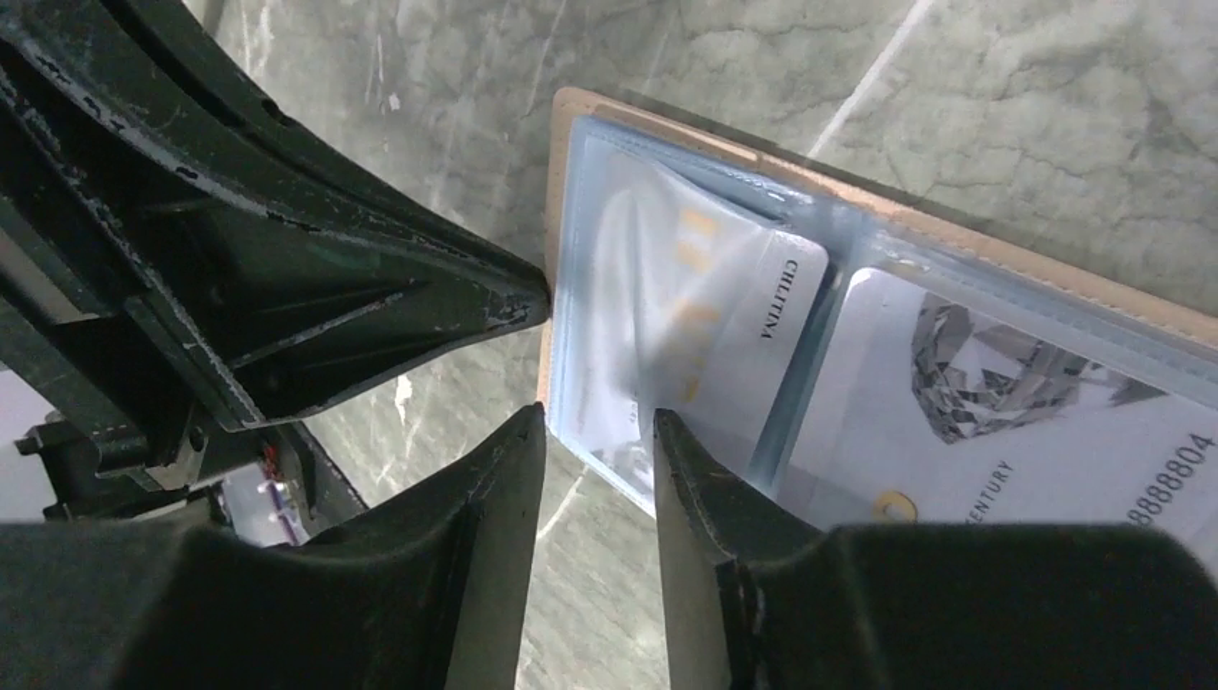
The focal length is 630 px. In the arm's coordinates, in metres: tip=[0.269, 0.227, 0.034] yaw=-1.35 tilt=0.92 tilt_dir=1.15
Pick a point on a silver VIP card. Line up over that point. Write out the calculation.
Silver VIP card: pixel (974, 424)
Spot straight below the gripper: (639, 401)
Gap right in the image ≈ 0.075 m
Gap up in the image ≈ 0.023 m, ignoring height (the point only appears below the landing spot because of the viewpoint)
Image right, in the arm's axes = (cos(yaw), sin(yaw)) = (cos(-1.35), sin(-1.35)) = (0.219, -0.976)
Image up, in the arm's axes = (-sin(yaw), cos(yaw)) = (0.976, 0.219)
Move = gap right × image right + gap up × image up = 0.075 × (0.219, -0.976) + 0.023 × (0.976, 0.219) = (0.039, -0.068) m
Goal = tip + move = (0.269, 0.227) + (0.039, -0.068) = (0.308, 0.159) m
Length of the move = √(0.039² + (-0.068)²) = 0.078 m
Lined up before the move (within 0.02 m)? 0.078 ≥ 0.02, so no
